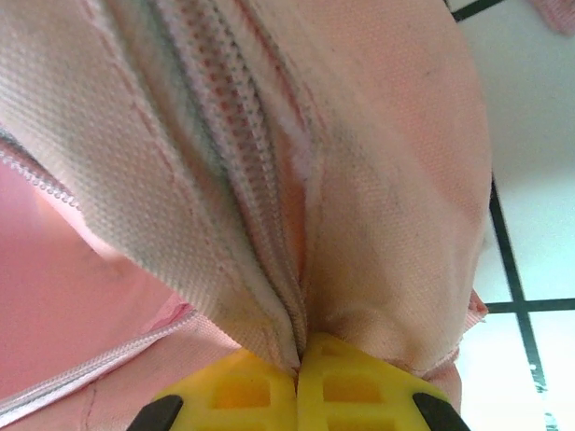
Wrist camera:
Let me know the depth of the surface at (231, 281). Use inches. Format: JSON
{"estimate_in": 2.6}
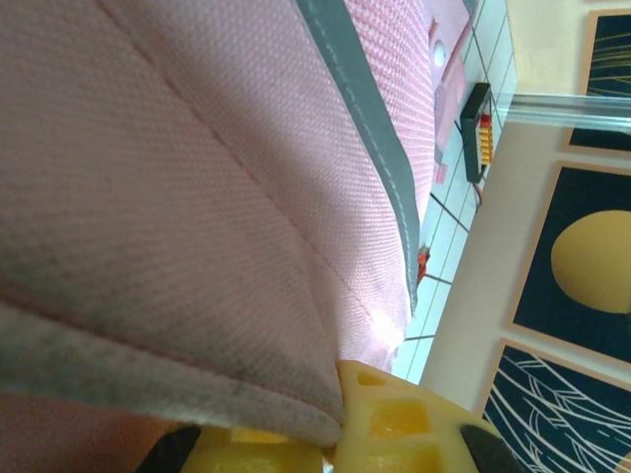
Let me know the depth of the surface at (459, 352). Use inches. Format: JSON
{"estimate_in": 29.8}
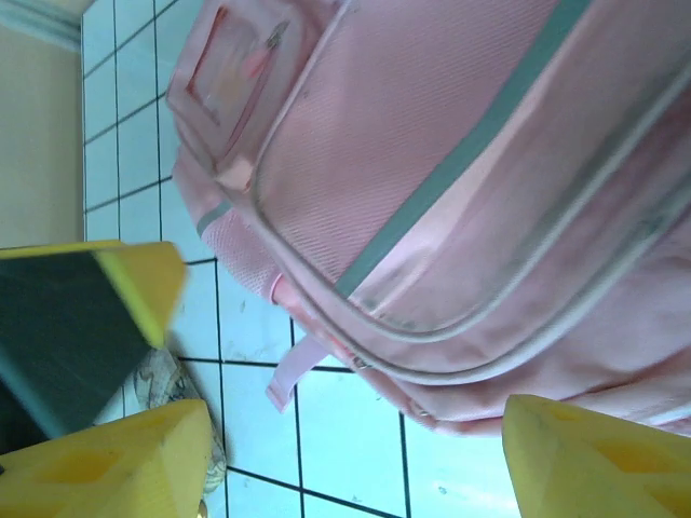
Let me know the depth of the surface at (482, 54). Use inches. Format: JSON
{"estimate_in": 7.3}
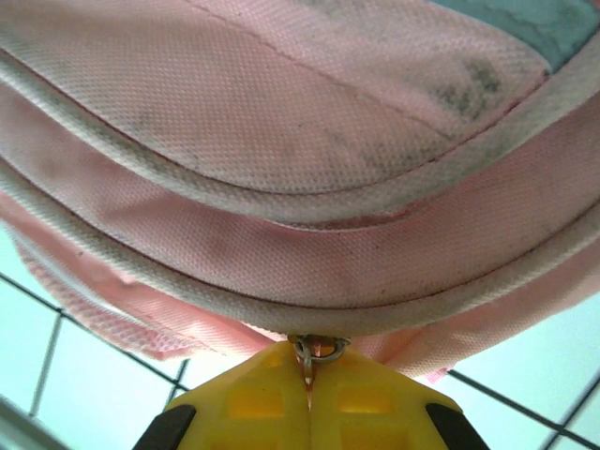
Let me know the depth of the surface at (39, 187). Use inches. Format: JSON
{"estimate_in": 3.5}
